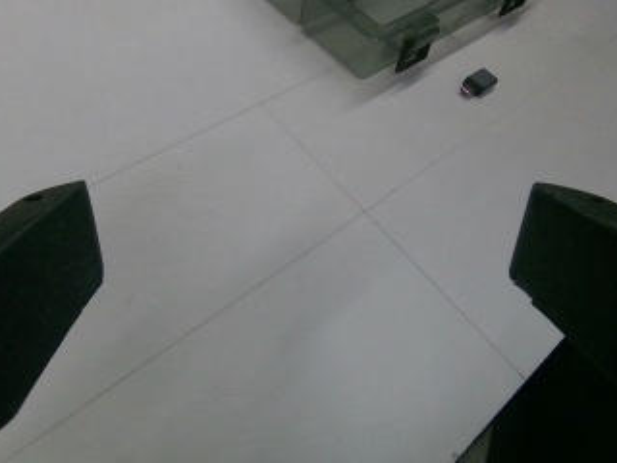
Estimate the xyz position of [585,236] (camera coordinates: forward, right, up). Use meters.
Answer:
(0.077, 0.049, -0.001)

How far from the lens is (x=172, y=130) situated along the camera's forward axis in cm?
23.1

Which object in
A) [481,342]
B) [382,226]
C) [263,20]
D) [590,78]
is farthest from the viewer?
[590,78]

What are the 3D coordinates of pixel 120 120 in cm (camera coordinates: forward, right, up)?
(22.8, -10.6, 6.3)

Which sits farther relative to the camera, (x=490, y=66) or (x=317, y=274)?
(x=490, y=66)

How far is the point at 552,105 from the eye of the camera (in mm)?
295

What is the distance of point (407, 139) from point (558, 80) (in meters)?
0.139

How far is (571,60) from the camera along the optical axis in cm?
32.3

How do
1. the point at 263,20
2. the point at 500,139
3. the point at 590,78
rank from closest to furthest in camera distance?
the point at 500,139 → the point at 263,20 → the point at 590,78

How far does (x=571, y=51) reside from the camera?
1.080 feet

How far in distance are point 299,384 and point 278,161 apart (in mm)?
119

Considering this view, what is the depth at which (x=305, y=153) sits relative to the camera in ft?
0.782

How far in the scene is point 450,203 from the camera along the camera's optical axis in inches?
9.39

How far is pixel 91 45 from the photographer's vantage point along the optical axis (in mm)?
252

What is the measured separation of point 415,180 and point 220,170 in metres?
0.109

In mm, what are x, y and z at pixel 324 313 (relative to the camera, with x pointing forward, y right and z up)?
(194, 7, -38)

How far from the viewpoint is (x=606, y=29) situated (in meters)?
0.350

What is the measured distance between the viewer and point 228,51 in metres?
0.270

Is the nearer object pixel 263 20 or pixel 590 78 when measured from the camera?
pixel 263 20

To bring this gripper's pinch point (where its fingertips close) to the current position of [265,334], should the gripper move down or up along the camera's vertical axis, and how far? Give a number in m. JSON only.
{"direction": "down", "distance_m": 0.050}

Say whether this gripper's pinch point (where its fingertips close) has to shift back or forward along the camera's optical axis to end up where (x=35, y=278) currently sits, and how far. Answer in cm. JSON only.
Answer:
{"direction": "back", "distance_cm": 4.1}

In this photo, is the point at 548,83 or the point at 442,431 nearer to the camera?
the point at 442,431

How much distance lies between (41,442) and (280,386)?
3.66 inches

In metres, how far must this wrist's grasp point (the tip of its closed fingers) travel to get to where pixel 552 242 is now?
0.056

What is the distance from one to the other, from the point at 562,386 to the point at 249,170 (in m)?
0.183

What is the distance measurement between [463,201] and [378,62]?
101 millimetres

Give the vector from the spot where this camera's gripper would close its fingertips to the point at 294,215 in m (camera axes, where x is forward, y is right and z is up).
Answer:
(0.109, -0.005, 0.004)
